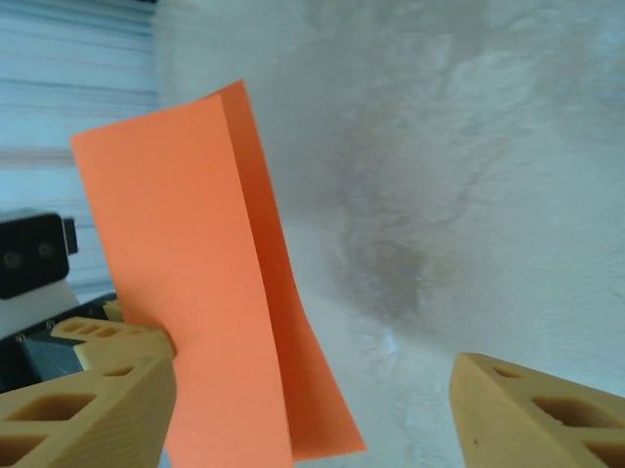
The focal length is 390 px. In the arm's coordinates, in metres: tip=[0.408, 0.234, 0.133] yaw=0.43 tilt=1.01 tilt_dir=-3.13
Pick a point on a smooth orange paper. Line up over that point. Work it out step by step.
Smooth orange paper: pixel (177, 177)
Going straight down, the gripper lands at: (550, 292)
Error right in the image ≈ -0.084 m
Error up in the image ≈ 0.049 m
Image right, in the arm's axes = (cos(yaw), sin(yaw)) = (cos(0.43), sin(0.43)) = (0.909, 0.417)
Image up, in the arm's axes = (-sin(yaw), cos(yaw)) = (-0.417, 0.909)
Move = error right · image right + error up · image up = -0.084 · (0.909, 0.417) + 0.049 · (-0.417, 0.909) = (-0.097, 0.010) m
Goal = tip + move = (0.408, 0.234) + (-0.097, 0.010) = (0.311, 0.244) m
Length of the move = √((-0.097)² + 0.010²) = 0.098 m
Lined up to begin with (within 0.02 m)? 0.098 ≥ 0.02, so no
